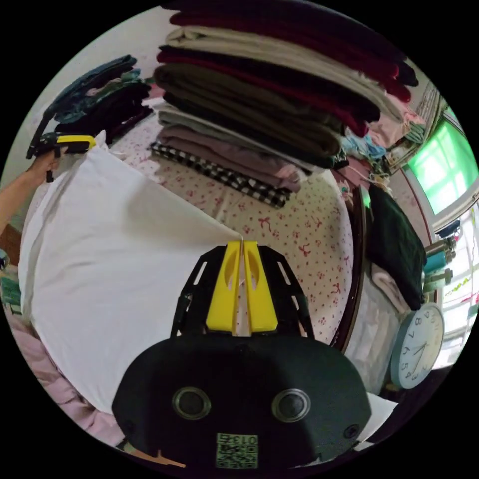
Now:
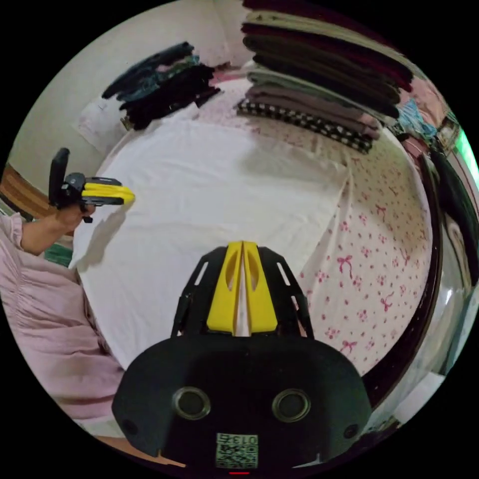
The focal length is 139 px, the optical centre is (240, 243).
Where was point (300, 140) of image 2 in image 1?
[203, 200]
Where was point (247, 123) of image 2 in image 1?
[156, 172]
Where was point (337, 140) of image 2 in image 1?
[248, 194]
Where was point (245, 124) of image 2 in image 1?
[153, 174]
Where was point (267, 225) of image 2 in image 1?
[157, 311]
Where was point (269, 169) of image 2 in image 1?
[162, 247]
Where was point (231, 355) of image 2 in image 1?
on the gripper
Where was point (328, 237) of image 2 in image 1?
hidden
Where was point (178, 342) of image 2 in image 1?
on the gripper
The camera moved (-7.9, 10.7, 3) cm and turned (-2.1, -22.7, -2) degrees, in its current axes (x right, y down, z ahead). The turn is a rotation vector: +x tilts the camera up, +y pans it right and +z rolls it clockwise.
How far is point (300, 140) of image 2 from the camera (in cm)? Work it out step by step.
In image 1: (203, 200)
Lens distortion: too large to triangulate
Depth: about 20.3 cm
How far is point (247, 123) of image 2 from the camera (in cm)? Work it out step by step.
In image 1: (156, 172)
Lens distortion: too large to triangulate
Depth: about 24.1 cm
